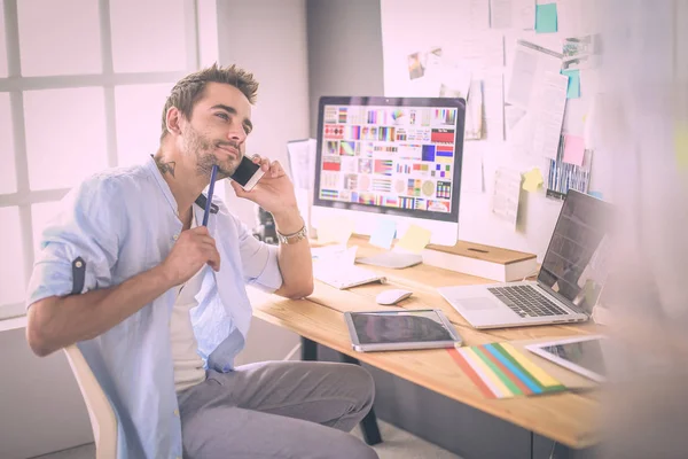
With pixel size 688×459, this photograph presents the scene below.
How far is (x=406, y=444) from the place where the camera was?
8.69 feet

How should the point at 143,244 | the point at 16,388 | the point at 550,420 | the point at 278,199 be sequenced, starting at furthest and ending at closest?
the point at 16,388
the point at 278,199
the point at 143,244
the point at 550,420

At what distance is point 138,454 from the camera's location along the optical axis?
1.64 meters

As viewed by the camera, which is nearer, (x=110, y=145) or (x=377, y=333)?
(x=377, y=333)

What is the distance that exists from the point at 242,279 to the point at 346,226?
604 mm

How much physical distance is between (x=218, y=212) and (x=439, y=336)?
64 cm

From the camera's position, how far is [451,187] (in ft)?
7.13

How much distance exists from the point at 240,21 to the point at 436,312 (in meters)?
1.53

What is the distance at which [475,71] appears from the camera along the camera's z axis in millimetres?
2406

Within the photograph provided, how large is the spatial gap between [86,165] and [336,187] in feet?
3.08

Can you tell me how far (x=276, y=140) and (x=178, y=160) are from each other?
4.07 ft

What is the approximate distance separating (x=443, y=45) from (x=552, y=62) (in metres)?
0.45

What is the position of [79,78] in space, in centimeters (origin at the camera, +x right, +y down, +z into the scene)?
(-93, -53, 263)

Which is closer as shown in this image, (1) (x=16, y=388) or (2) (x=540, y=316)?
(2) (x=540, y=316)

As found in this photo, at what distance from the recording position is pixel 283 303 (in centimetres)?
202

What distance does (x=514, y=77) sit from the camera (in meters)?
2.29

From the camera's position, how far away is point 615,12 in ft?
1.83

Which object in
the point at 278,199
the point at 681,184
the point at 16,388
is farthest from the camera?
the point at 16,388

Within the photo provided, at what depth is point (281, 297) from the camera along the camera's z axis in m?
2.08

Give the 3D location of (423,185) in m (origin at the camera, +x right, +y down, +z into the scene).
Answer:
(0.24, -0.13, 2.23)

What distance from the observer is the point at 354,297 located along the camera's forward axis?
2.03 metres

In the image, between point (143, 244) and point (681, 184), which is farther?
point (143, 244)

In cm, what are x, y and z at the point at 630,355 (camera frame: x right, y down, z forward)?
(23, 10, 60)
